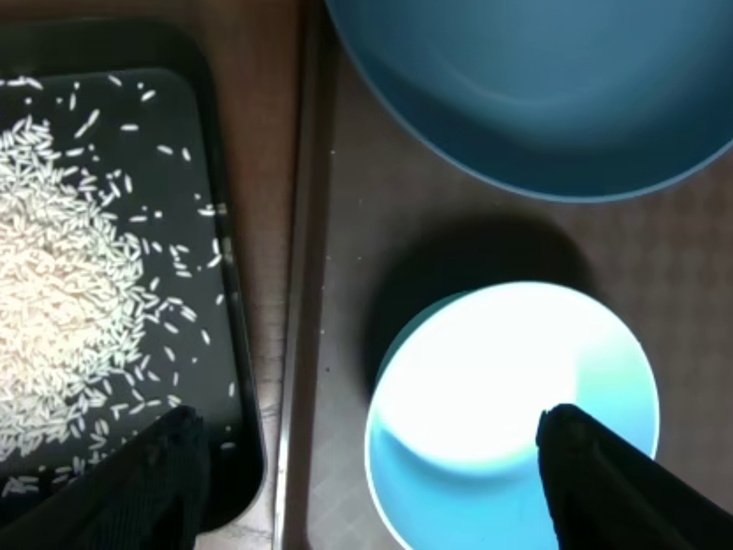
The up/down offset of the black tray located at 80,50 from the tool axis, in the end effector's frame, is 0.039 meters up.
The along-axis distance from the fingertips to the black tray located at 80,50 works out to 0.160 meters.
Measured sideways from the fingers, the position of the black tray located at 80,50 is 0.113 meters left.
